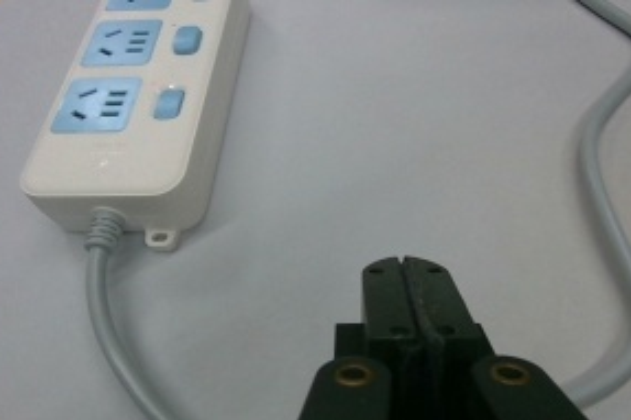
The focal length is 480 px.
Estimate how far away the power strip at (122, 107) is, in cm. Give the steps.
True span ~ 7.4 cm
Edge pixels: (61, 93), (223, 130)
Apparent span = sqrt((223 - 61)**2 + (130 - 93)**2) = 166 px
Distance from the camera = focal length * true span / apparent span = 480 * 7.4 / 166 = 21.4 cm
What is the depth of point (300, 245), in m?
0.21
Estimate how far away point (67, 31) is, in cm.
28.9
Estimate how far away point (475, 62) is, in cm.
26.1
